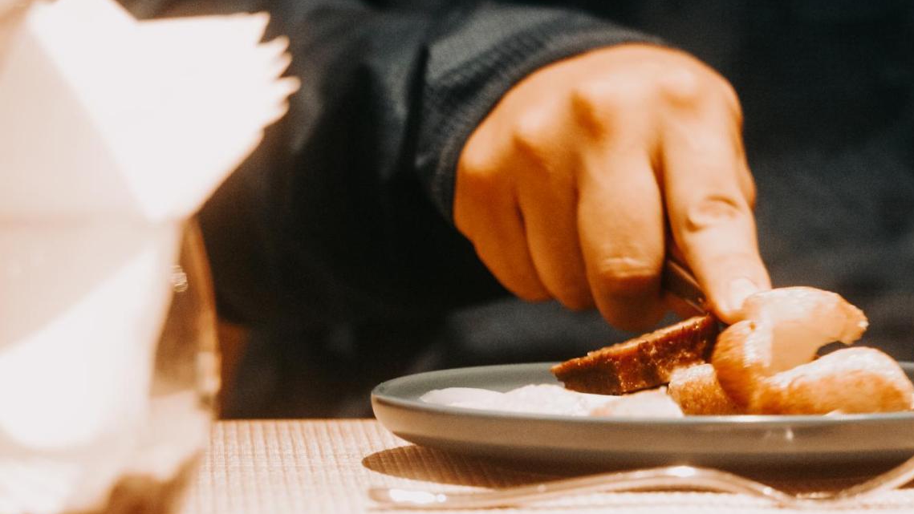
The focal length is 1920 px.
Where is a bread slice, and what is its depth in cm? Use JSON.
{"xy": [640, 358], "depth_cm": 68.0}
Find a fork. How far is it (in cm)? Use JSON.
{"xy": [668, 479], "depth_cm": 55.1}
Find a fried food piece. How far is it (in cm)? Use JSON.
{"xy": [792, 349], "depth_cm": 64.3}
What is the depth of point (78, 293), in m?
0.457
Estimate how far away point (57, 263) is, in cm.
45.7
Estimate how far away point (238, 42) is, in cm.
47.5
